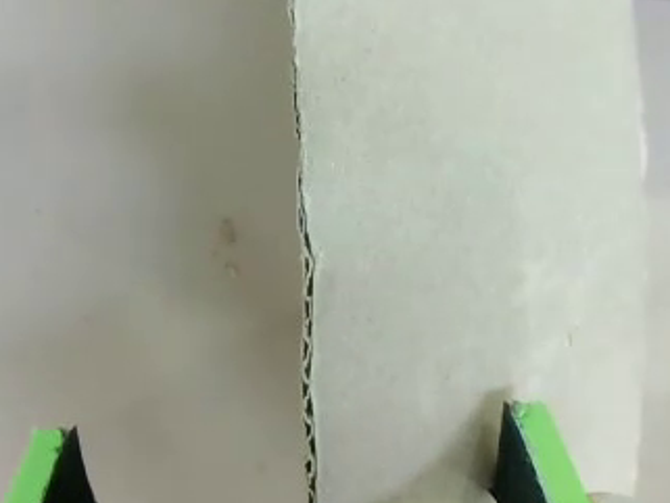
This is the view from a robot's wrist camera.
Where along the depth axis is point (126, 142), counting from the camera? No need to be exact. Say it as you would aloud.
=> Two hundred seventy-one millimetres
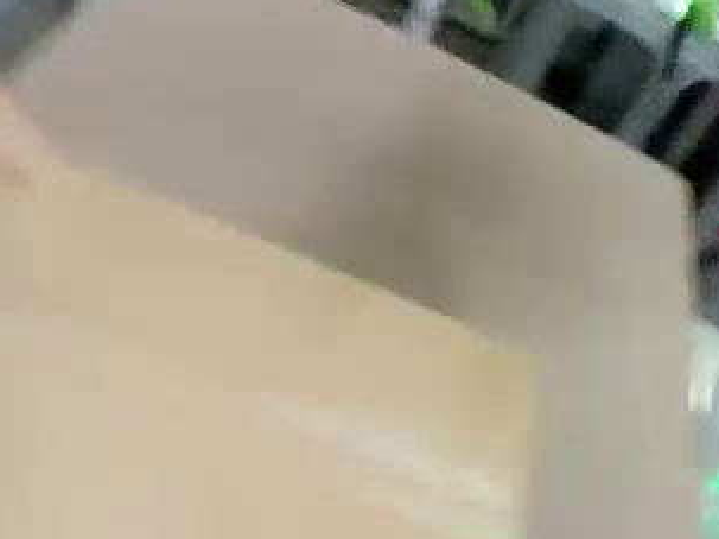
Where along the depth axis is point (124, 449), counting from the camera? No need to be exact. Say it as you would aloud.
=> Three hundred fifty-one millimetres
